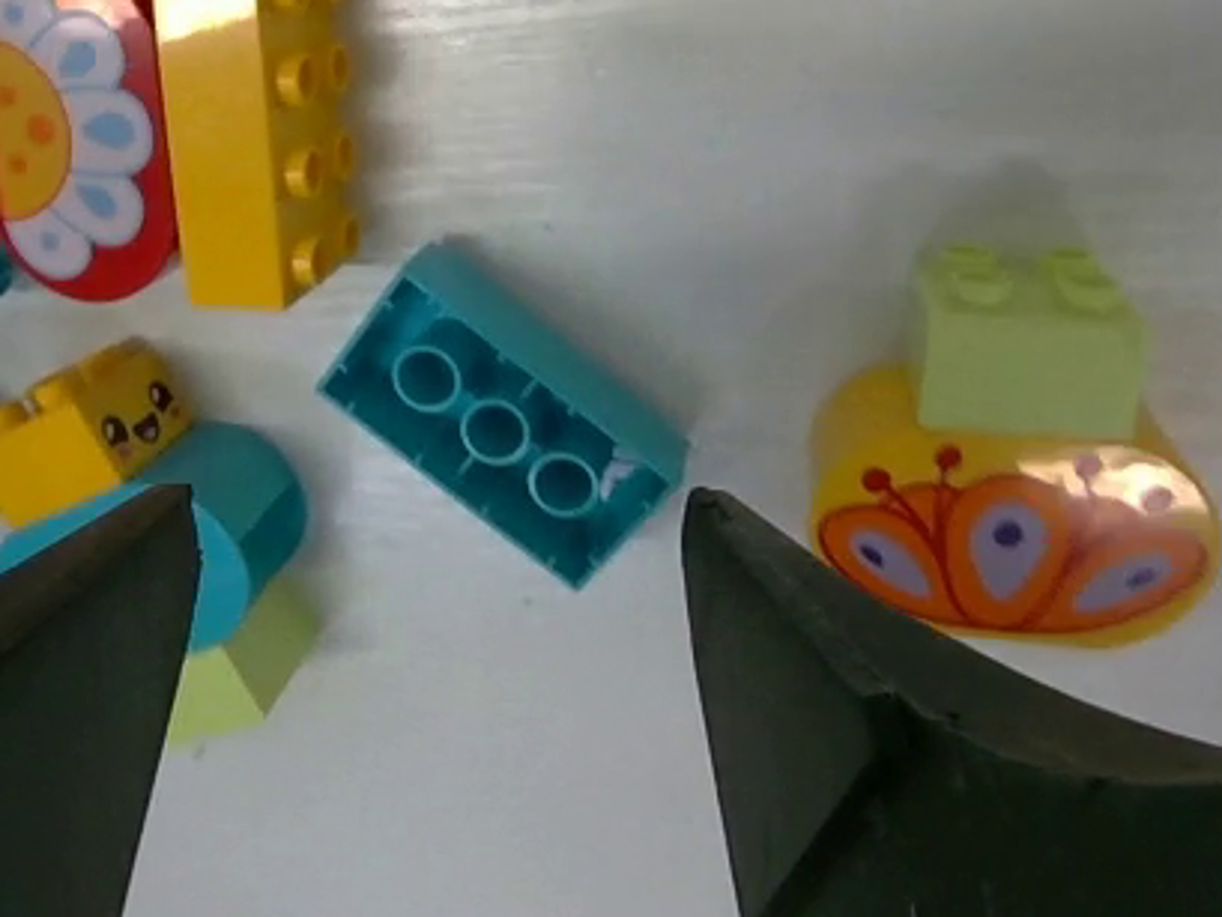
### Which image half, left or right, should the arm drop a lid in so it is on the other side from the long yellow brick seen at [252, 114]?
right

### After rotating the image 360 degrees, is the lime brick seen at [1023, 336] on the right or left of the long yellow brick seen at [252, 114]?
right

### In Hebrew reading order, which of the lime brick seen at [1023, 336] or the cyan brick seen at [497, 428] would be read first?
the lime brick

